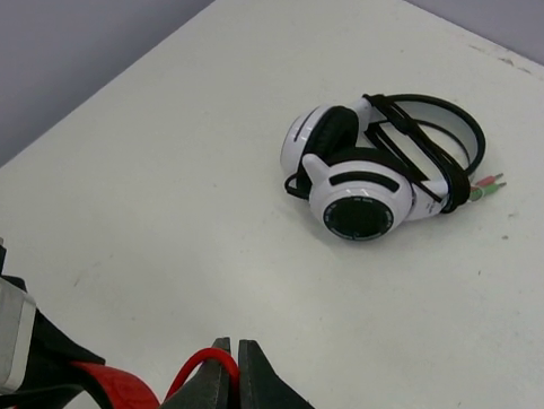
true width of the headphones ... 207 millimeters
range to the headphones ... 399 millimeters
